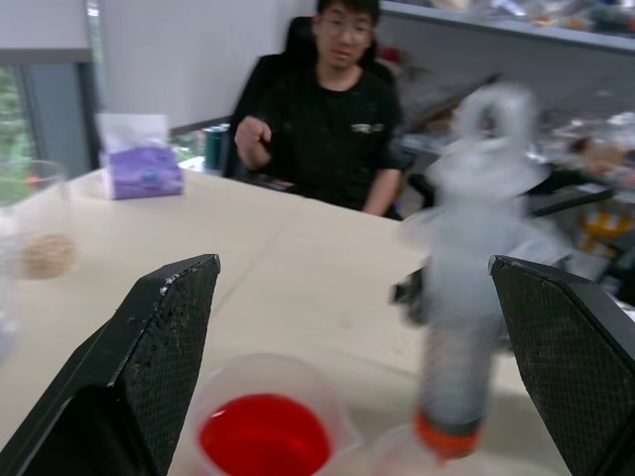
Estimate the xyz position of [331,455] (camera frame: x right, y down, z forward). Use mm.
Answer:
(9, 133, 238)

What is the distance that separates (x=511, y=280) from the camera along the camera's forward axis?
9.4 centimetres

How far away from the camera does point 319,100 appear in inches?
44.42

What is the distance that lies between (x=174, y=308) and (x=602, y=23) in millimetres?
1699

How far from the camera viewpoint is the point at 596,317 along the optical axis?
65 millimetres

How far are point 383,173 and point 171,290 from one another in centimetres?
118.5

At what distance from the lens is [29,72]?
0.799 m

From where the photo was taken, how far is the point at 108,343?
0.061m

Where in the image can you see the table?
(298,268)

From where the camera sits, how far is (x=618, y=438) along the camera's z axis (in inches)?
2.38

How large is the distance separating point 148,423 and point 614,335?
0.251 ft

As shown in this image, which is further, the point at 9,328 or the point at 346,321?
the point at 346,321

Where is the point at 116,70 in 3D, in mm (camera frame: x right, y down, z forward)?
(-447, -376, 861)

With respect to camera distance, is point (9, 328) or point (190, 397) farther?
point (9, 328)

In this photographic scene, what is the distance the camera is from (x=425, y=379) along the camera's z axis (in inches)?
7.92

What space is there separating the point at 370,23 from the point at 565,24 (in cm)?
79.2

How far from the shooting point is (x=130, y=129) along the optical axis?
0.602 meters

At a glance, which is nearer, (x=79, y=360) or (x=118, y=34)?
(x=79, y=360)
